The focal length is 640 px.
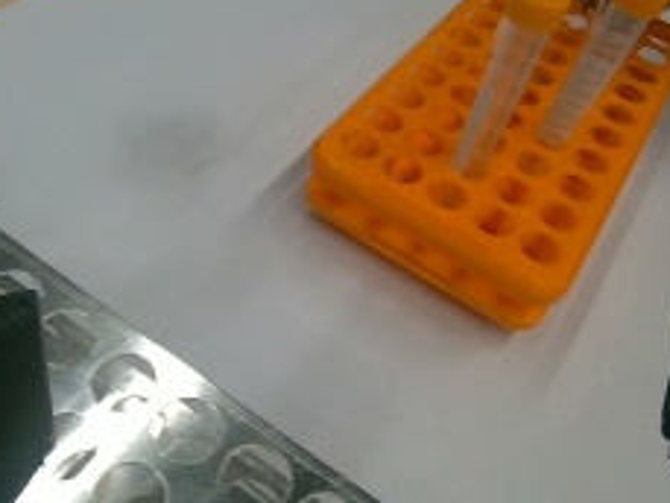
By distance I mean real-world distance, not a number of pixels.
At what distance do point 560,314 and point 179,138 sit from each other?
8.46 inches

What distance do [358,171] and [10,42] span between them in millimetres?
238

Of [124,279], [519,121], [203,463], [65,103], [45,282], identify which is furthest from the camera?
[65,103]

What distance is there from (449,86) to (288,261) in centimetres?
12.0

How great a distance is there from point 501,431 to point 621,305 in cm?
10.1

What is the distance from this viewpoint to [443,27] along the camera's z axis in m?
0.357

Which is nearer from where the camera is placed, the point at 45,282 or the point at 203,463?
the point at 203,463

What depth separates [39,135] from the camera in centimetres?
32.7

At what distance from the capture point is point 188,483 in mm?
164

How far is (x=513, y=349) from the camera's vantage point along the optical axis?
0.296m

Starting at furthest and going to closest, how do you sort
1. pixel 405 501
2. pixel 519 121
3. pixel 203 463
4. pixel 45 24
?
pixel 45 24
pixel 519 121
pixel 405 501
pixel 203 463

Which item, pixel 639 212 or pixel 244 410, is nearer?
pixel 244 410

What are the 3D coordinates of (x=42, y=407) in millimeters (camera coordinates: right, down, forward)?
(-39, 21, 82)

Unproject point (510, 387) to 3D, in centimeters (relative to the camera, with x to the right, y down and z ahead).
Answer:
(7.7, 6.0, 28.3)

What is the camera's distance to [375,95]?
0.311 metres

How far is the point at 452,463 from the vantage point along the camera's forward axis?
0.257 m

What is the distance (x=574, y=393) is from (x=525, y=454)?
0.041 m

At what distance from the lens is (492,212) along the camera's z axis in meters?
0.281

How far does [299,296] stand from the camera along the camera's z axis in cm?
29.3

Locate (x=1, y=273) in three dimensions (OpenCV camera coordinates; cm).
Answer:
(-10.4, 0.7, 19.3)

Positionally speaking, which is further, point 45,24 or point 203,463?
point 45,24

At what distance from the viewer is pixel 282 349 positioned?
0.905 feet

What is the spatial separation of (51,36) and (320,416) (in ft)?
0.927
